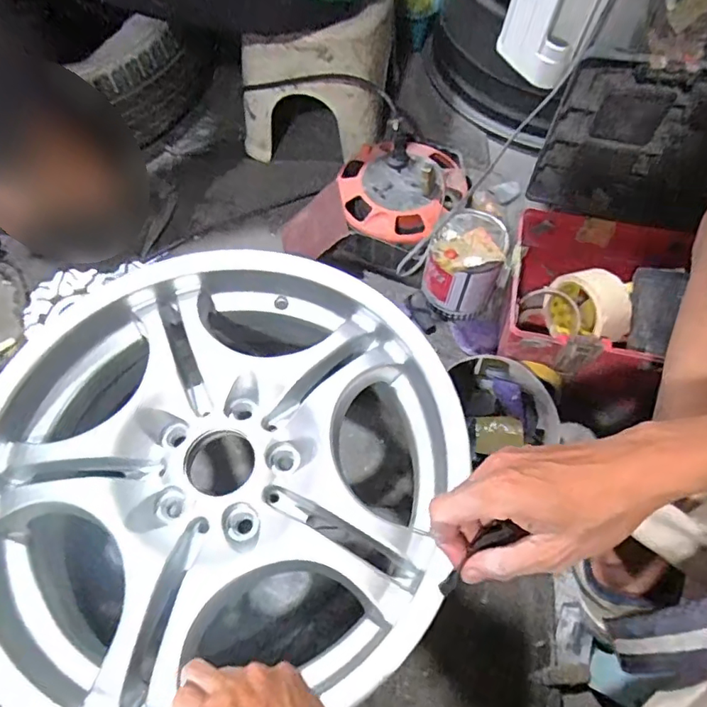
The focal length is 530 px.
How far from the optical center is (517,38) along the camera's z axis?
1.801 feet

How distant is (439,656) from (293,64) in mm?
780

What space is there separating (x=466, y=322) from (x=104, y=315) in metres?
0.476

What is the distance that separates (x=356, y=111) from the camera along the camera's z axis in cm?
79.4

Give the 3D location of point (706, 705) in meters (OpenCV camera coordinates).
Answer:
(0.212, 0.211, 0.320)

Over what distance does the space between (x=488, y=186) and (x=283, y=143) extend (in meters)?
0.346

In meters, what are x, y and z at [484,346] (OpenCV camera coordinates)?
(0.187, -0.011, 0.764)

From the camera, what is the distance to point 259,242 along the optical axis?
843mm

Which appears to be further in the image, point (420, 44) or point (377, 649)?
point (420, 44)

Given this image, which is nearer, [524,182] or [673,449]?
[673,449]

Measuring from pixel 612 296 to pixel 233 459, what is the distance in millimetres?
517

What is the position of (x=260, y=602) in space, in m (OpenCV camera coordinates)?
(-0.106, 0.283, 0.606)

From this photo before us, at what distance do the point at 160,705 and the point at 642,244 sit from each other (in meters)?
0.716

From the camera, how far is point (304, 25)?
26.98 inches

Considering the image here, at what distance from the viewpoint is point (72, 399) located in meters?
0.565

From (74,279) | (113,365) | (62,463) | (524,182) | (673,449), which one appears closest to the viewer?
(673,449)

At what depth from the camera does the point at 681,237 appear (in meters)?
0.665

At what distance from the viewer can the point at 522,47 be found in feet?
1.815

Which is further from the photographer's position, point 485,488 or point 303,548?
point 303,548

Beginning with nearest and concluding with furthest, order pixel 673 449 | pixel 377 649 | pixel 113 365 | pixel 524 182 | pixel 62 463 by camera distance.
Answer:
pixel 673 449, pixel 377 649, pixel 62 463, pixel 113 365, pixel 524 182

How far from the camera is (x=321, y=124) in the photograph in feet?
2.782

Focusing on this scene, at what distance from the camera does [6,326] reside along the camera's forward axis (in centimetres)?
77.5

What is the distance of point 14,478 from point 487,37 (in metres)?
0.874
